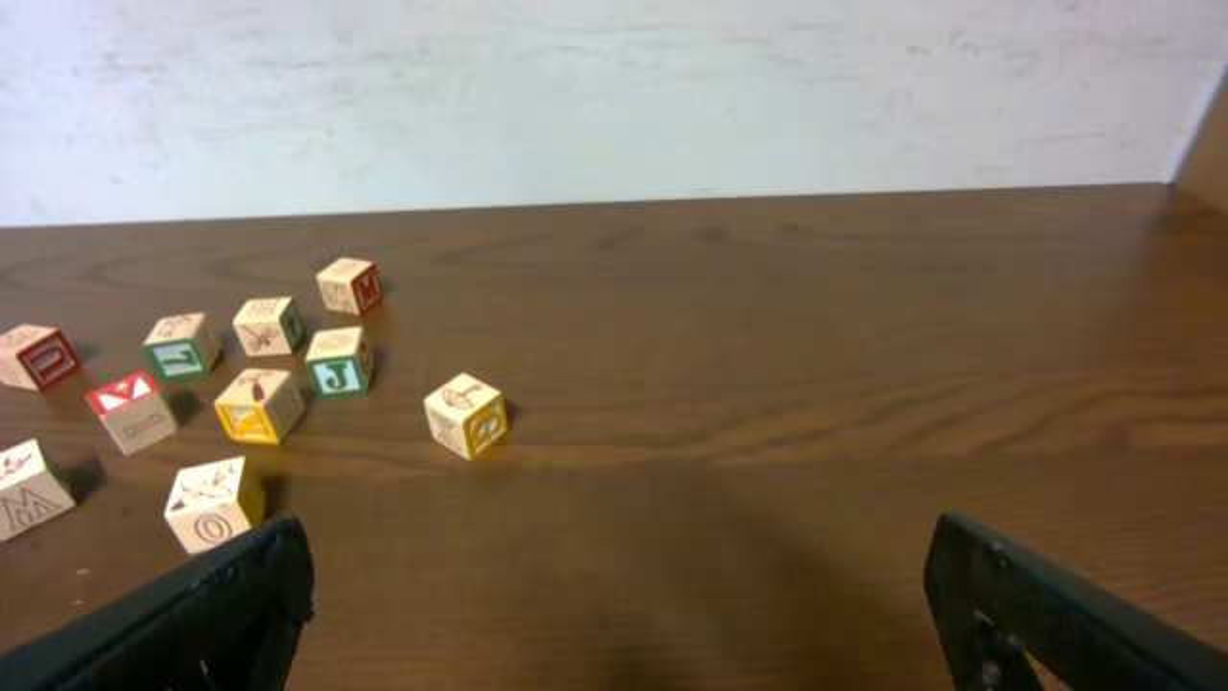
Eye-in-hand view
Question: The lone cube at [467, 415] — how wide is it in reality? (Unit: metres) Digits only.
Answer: 0.044

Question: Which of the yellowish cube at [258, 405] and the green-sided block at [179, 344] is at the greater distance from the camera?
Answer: green-sided block

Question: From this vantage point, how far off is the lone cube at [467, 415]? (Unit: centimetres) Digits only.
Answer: 32.2

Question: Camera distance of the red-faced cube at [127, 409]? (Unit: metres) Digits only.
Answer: 0.339

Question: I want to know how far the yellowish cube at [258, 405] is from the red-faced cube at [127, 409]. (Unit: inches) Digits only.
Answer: 2.9

